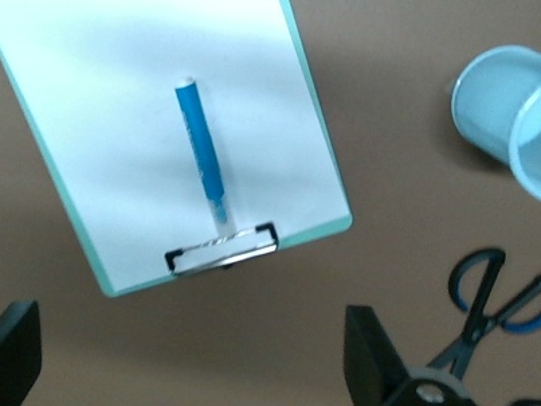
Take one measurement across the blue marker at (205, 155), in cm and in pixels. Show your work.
Actual size ≈ 13.5 cm
Edges: (184, 80), (228, 236)
Size in the image = √((228 − 184)² + (236 − 80)²) = 162 px
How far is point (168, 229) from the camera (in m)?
0.432
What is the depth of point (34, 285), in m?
0.450
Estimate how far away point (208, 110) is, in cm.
40.6
